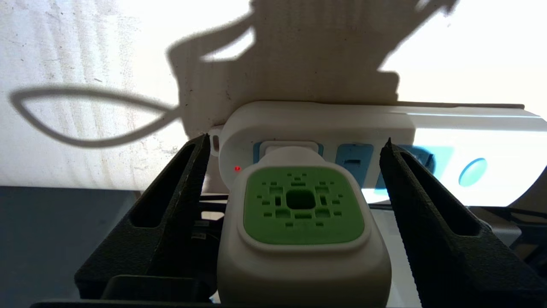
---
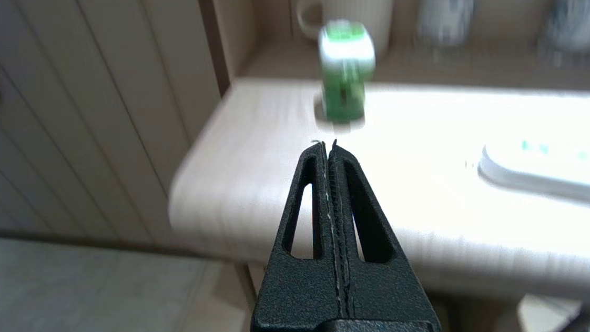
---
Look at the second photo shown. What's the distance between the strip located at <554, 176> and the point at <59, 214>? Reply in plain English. The vector from the strip located at <554, 176> to the point at <59, 214> has a length of 1254 millimetres.
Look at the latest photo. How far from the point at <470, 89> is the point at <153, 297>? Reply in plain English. The distance from the point at <153, 297> to the point at <470, 89> is 1024 millimetres.
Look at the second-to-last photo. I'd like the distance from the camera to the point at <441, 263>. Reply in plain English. Along the camera's viewing axis, the point at <441, 263> is 78 millimetres out.
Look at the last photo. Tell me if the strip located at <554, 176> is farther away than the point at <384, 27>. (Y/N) N
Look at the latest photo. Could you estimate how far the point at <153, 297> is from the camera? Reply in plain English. The point at <153, 297> lies at roughly 1034 millimetres from the camera.
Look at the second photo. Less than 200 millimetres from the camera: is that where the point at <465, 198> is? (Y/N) N
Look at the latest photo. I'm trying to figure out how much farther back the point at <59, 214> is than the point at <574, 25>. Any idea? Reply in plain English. Behind the point at <574, 25>, at a greater camera distance, sits the point at <59, 214>, by 668 millimetres.
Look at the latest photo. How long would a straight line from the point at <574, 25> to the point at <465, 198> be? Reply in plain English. The distance from the point at <574, 25> to the point at <465, 198> is 309 millimetres.
